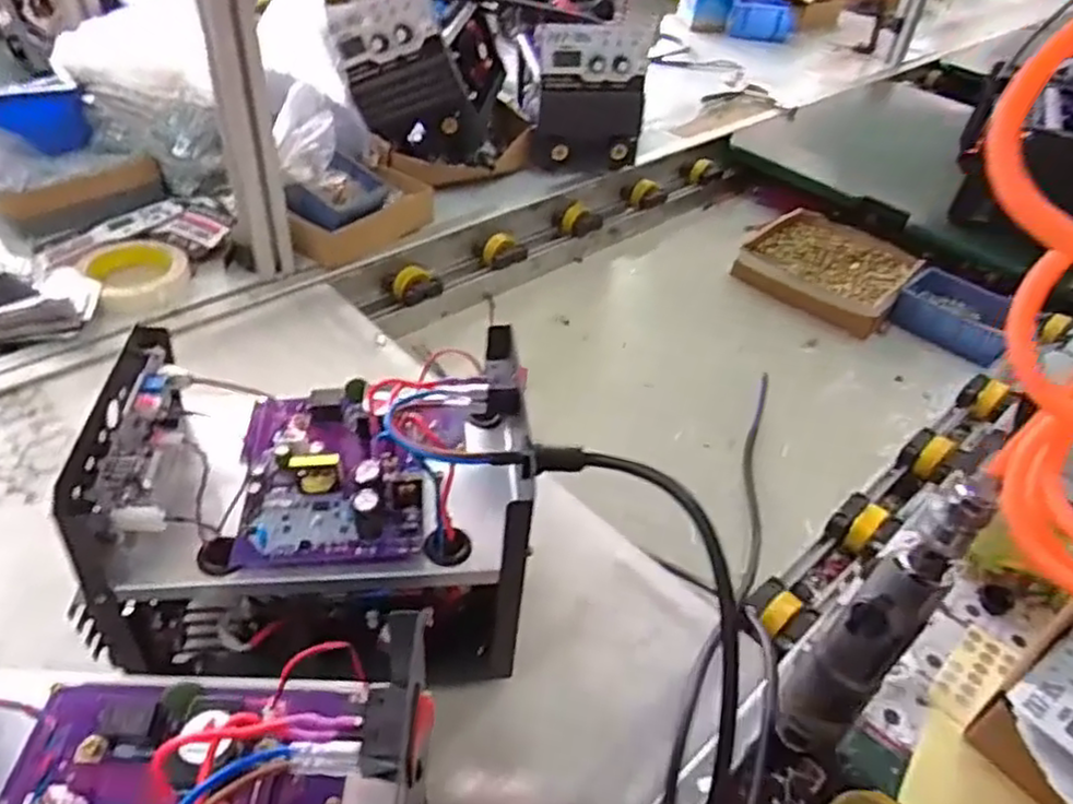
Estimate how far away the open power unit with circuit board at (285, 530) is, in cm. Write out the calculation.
Endpoints: (51, 503), (534, 503)
True size ≈ 30.7 cm
Apparent size = 534 − 51 = 483 px
Focal length ≈ 740 px
Depth = focal length × true size / apparent size = 740 × 30.7 / 483 = 47.0 cm
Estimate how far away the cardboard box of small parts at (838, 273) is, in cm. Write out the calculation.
Endpoints: (746, 240), (891, 308)
True size ≈ 23.4 cm
Apparent size = √((891 − 746)² + (308 − 240)²) = 160 px
Depth = focal length × true size / apparent size = 740 × 23.4 / 160 = 108.2 cm
